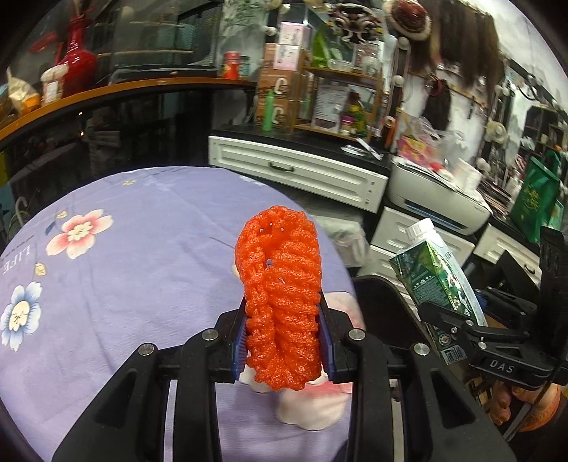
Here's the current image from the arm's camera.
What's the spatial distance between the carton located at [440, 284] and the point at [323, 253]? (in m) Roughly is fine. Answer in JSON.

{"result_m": 0.19}

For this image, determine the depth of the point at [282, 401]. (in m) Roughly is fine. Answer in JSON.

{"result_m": 0.15}

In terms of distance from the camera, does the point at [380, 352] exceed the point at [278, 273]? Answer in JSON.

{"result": false}

